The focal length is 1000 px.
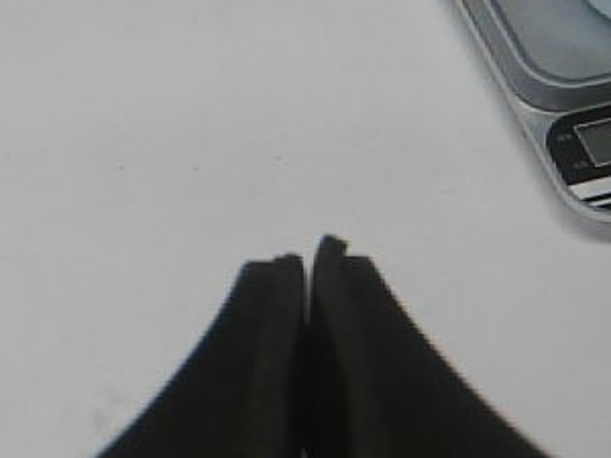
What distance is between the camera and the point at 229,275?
15.58 inches

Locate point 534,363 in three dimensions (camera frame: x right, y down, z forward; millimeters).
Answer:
(84, 49, 379)

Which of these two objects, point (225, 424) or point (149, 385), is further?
point (149, 385)

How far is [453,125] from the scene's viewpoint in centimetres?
43.9

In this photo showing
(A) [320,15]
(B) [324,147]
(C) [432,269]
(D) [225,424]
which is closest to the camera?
(D) [225,424]

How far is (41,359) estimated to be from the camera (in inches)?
14.72

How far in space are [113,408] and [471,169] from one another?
175 millimetres

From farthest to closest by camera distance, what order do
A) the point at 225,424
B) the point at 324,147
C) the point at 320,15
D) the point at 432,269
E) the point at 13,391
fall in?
the point at 320,15 > the point at 324,147 > the point at 432,269 > the point at 13,391 > the point at 225,424

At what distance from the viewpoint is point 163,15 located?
470mm

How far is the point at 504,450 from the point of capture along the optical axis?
80mm

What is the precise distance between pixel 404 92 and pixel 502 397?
14.6 centimetres

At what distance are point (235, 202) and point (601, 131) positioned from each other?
15.5cm

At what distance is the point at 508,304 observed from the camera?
1.285 feet

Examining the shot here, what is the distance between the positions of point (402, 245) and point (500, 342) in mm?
54

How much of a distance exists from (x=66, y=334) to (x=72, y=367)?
0.53 inches

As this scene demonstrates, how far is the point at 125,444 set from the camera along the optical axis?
8.2cm

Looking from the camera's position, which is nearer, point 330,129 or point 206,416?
point 206,416

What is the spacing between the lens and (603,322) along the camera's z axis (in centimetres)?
38.9

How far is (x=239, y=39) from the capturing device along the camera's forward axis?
463 millimetres

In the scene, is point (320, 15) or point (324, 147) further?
point (320, 15)

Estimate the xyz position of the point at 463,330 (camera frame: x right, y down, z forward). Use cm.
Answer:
(5.9, 3.8, 38.5)

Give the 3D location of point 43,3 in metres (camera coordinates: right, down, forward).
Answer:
(-0.126, -0.108, 0.471)

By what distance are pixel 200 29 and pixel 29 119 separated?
0.090 meters
